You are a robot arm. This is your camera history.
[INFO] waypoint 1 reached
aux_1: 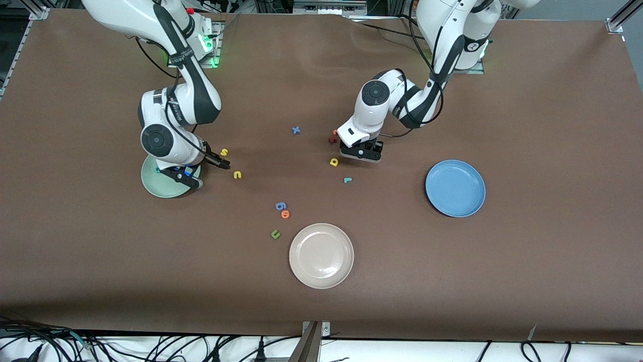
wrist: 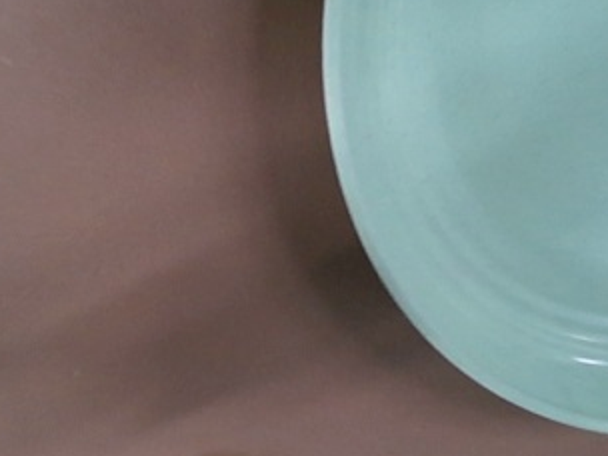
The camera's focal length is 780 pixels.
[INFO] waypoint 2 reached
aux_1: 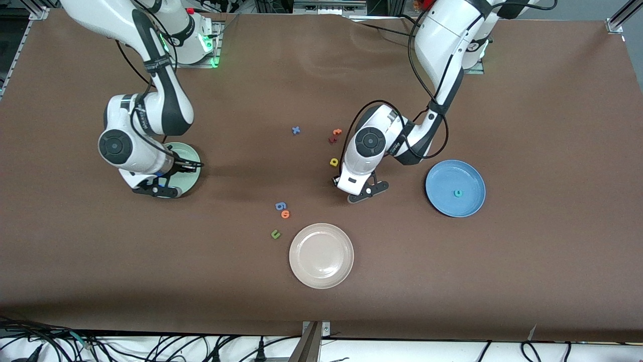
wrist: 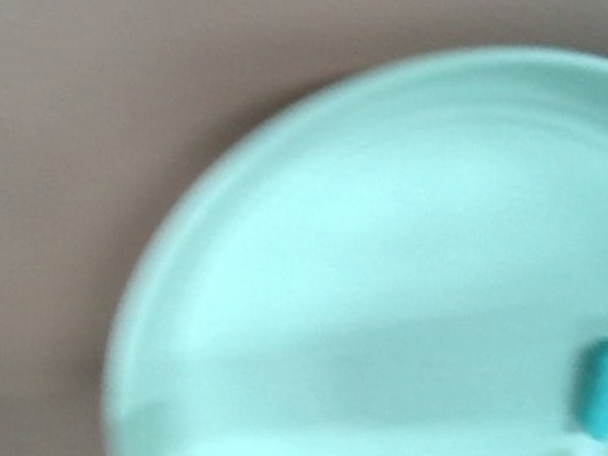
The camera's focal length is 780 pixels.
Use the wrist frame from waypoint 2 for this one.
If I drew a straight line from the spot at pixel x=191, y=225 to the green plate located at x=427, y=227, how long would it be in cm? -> 6.7 centimetres or so.
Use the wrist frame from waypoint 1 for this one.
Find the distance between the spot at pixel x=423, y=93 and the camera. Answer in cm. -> The depth is 17.6 centimetres.
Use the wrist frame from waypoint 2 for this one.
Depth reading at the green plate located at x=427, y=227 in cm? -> The green plate located at x=427, y=227 sits about 21.7 centimetres away.
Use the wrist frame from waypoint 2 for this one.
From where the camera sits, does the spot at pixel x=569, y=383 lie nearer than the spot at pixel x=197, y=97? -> nope
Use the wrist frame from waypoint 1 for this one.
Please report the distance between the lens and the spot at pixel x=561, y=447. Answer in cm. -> It's roughly 22.6 centimetres from the lens.
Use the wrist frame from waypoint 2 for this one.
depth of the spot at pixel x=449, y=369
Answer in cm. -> The depth is 23.3 centimetres.
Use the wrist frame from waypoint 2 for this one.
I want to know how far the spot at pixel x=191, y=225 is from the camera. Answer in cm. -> 19.3 centimetres or so.
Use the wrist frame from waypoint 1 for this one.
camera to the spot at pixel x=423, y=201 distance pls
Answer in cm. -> 18.2 centimetres, roughly.
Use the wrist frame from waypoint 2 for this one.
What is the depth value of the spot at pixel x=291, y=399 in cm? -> 23.1 centimetres or so.
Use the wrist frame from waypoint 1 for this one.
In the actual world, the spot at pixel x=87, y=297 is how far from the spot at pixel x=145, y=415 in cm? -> Straight line: 3.7 centimetres.
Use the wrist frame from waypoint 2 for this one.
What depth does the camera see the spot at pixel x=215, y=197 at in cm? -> 19.1 centimetres or so.
